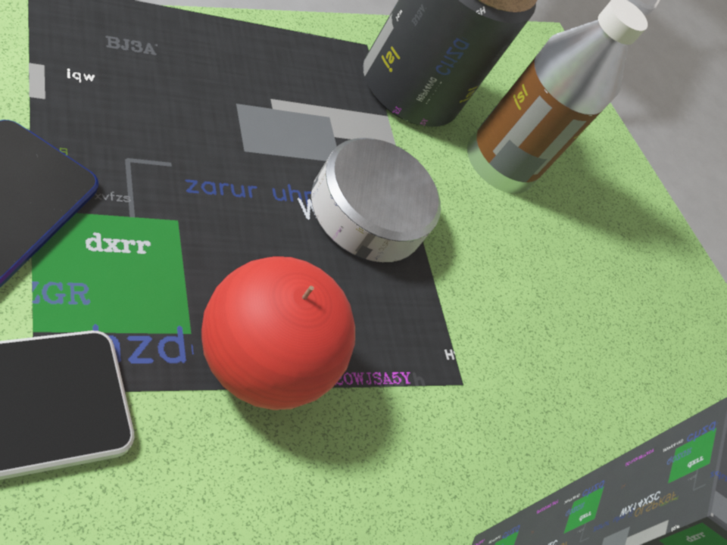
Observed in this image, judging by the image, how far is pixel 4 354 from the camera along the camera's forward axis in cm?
41.6

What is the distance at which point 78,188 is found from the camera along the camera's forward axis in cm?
48.5

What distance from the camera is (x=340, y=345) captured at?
43.3 centimetres

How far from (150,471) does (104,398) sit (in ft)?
0.144

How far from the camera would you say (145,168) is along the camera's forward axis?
52.3 cm

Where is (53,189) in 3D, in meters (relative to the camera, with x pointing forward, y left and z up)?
(0.478, 0.177, 0.047)

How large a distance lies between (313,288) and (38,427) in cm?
14.9

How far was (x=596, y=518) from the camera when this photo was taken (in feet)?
1.201

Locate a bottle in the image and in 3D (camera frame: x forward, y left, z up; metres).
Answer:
[555, 99], at (0.585, -0.134, 0.121)

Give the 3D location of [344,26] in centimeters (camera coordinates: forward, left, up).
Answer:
(68.5, 1.6, 20.2)

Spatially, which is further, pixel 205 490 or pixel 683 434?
pixel 205 490

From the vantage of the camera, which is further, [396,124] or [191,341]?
[396,124]

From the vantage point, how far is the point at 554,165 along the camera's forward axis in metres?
0.705

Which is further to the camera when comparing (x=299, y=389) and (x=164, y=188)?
(x=164, y=188)

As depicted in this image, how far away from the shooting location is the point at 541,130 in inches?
23.84

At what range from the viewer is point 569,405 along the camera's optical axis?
1.864 ft

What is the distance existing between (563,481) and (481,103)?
32.9 cm

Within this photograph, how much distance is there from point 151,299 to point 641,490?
280 millimetres
